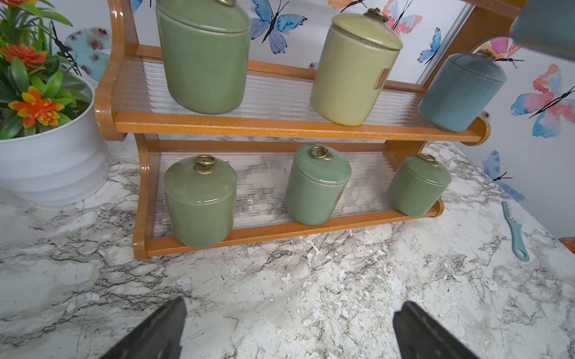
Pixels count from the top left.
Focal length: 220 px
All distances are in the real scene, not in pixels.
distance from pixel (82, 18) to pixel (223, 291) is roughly 45cm
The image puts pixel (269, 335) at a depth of 25cm.
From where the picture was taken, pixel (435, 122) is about 32cm away.
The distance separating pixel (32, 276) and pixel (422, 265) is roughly 50cm.
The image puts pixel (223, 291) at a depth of 27cm.
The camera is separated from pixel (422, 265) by 36cm.
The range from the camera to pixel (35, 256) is 24cm.
